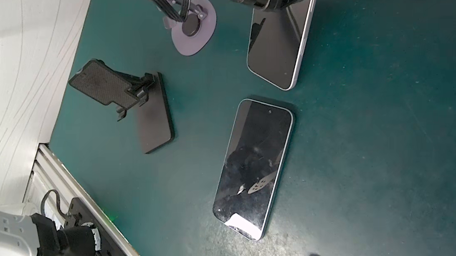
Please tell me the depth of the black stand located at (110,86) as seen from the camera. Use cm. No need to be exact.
I'd say 40 centimeters.
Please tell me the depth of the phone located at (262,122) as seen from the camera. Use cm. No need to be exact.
I'd say 33 centimeters.
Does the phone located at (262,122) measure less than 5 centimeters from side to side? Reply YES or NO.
NO
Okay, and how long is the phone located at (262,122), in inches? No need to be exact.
It's about 6 inches long.
